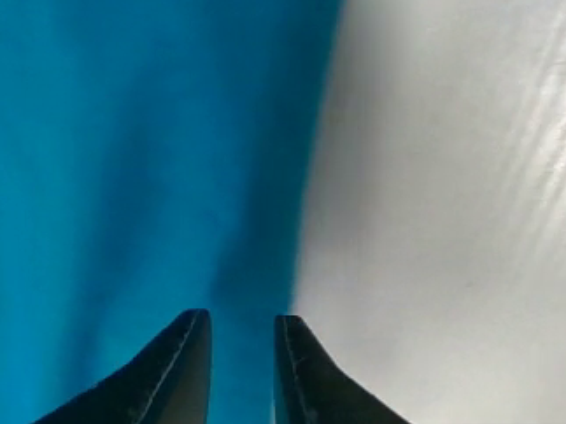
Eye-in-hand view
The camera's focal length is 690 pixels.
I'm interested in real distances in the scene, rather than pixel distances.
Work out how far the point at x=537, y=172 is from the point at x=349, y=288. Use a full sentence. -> A straight line from the point at x=537, y=172 to the point at x=349, y=288 would be 5.2 cm long.
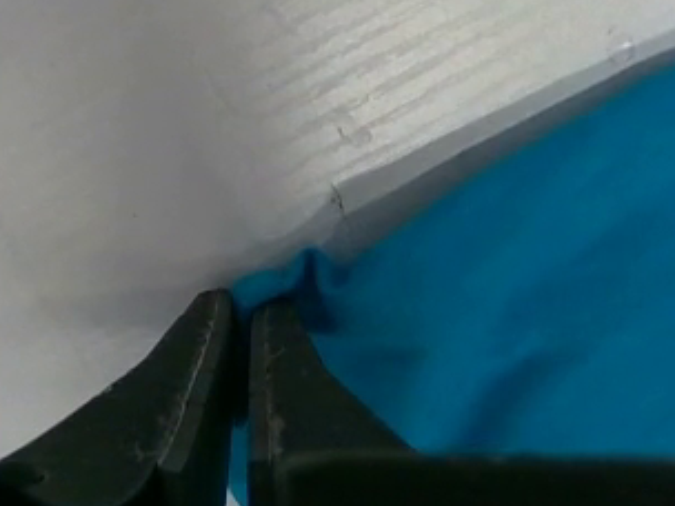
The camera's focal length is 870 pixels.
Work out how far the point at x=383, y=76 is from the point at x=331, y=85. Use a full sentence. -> A straight line from the point at x=383, y=76 to the point at x=331, y=85 would be 0.8 cm long.
